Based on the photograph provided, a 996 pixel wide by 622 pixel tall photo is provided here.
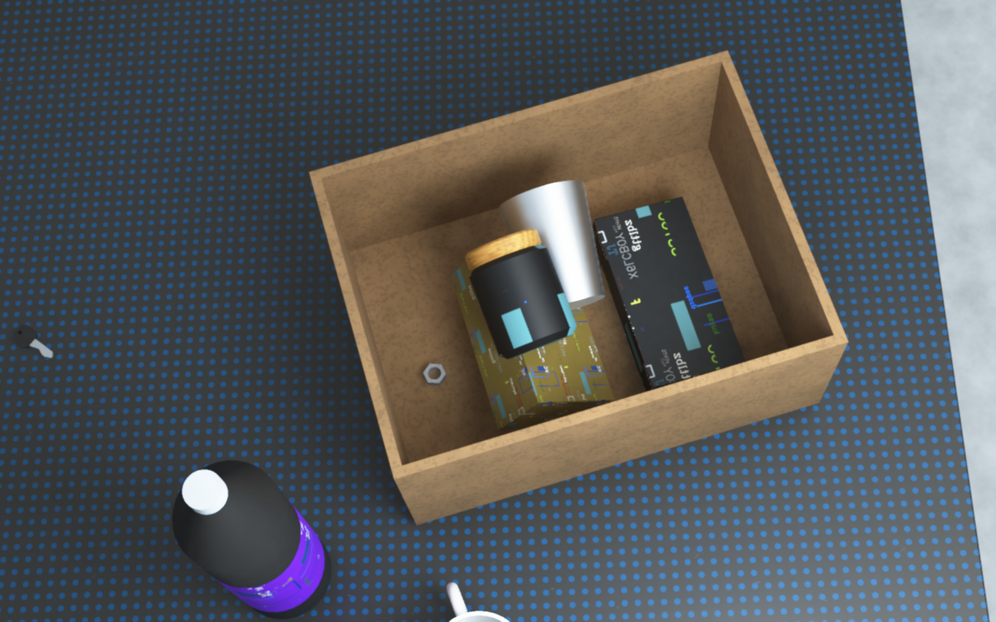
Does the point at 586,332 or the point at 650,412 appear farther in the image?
the point at 586,332

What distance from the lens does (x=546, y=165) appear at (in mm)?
1427

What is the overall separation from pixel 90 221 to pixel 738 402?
2.263 feet

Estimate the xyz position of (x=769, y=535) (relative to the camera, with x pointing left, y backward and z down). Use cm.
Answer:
(-25.1, -134.9, 20.8)

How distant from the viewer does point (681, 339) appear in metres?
1.376

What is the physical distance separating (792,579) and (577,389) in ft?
0.861

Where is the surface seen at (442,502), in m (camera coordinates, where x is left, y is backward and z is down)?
(0.051, -1.325, 0.174)

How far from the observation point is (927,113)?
7.625 feet

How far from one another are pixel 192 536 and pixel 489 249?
0.348m

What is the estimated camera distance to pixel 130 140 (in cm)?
154.1

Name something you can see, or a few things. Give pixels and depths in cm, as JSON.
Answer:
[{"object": "box", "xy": [665, 294], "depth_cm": 139.4}, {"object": "cup", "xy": [561, 235], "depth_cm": 131.2}]

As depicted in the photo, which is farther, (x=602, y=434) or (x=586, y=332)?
(x=586, y=332)

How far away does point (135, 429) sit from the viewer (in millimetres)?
1423

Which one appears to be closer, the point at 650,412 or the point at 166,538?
the point at 650,412

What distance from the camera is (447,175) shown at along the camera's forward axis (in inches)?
54.58

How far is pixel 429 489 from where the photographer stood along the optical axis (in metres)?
1.273

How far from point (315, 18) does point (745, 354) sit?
1.943ft

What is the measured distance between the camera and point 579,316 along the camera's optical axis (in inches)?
54.33
